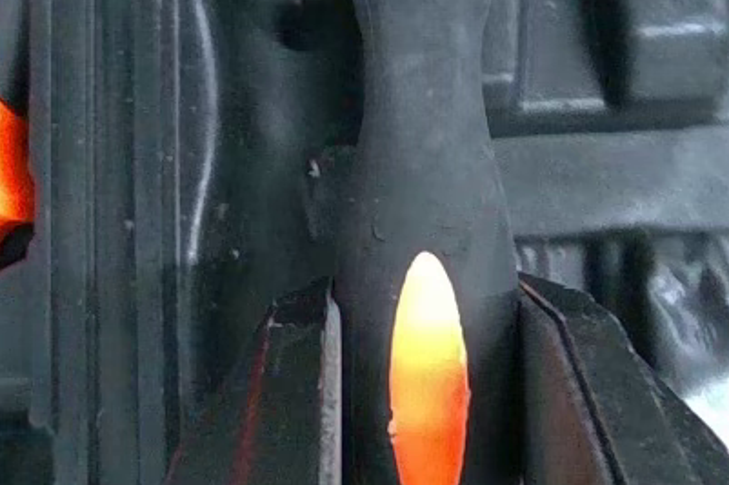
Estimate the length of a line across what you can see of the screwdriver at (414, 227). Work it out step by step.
Physical span ≈ 1.9 cm
Opposite edges: (340, 228), (507, 226)
Span in pixels = √((507 − 340)² + (228 − 226)²) = 167 px
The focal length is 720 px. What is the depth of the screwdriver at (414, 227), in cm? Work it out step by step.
Depth = focal length × physical span ÷ span in pixels = 720 × 1.9 ÷ 167 = 8.2 cm
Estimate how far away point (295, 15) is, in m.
0.12
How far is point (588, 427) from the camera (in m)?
0.06
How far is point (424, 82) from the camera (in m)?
0.08
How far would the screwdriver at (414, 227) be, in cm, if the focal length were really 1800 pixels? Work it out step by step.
Depth = focal length × physical span ÷ span in pixels = 1800 × 1.9 ÷ 167 = 20.5 cm
